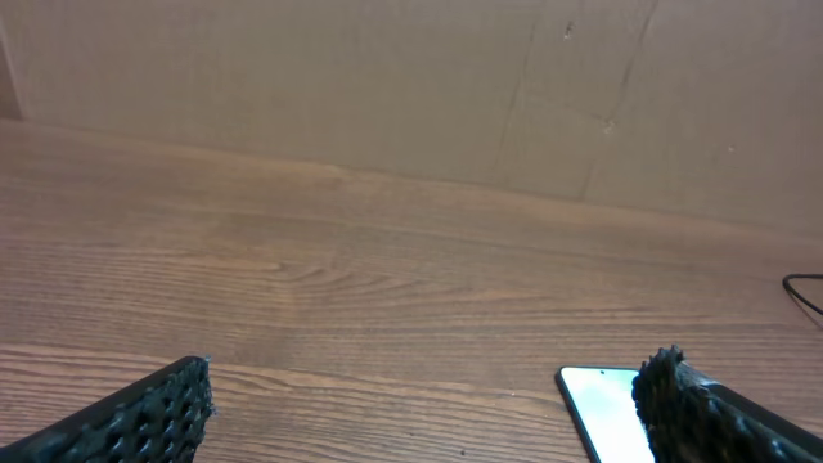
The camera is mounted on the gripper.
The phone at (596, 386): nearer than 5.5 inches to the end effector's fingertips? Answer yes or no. No.
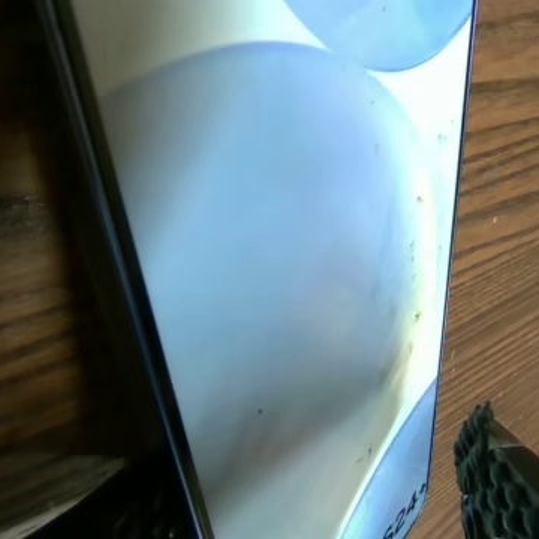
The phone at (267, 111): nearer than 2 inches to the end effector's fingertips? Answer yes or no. No.
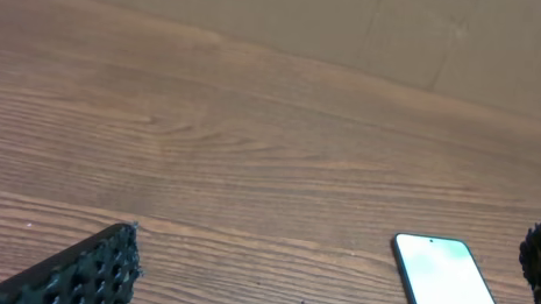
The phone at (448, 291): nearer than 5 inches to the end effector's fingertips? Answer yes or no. No.
